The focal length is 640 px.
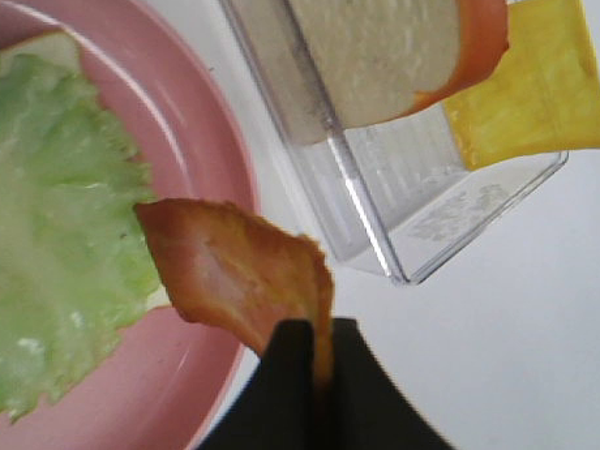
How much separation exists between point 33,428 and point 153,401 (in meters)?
0.04

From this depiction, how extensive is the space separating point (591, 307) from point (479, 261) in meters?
0.11

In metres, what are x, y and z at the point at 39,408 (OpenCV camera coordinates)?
(-0.091, 0.064, 0.233)

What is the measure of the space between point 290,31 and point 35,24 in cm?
9.2

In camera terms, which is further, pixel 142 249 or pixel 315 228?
pixel 315 228

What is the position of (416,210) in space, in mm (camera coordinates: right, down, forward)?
(63, -8, 343)

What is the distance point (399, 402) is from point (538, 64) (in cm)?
27.2

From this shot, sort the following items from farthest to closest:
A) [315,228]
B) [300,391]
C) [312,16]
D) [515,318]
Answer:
[515,318] → [315,228] → [312,16] → [300,391]

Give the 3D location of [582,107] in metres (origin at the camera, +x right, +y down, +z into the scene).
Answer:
(0.137, -0.057, 0.310)

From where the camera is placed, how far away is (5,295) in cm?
20.7

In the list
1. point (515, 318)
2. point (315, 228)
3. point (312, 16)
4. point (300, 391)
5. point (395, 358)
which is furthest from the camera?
point (515, 318)

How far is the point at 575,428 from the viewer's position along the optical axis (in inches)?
16.30

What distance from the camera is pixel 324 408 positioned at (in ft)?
0.32

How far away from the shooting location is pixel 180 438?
0.24 metres

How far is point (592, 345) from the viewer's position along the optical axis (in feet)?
1.40

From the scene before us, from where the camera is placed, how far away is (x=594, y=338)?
1.404 ft

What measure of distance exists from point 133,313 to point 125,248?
0.078 ft

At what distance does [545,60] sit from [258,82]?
0.468 ft

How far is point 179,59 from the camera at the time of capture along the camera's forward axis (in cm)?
24.1

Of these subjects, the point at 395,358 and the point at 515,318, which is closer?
the point at 395,358

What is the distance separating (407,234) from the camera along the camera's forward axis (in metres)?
0.32

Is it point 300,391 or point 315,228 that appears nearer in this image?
point 300,391

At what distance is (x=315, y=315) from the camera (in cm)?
11.7
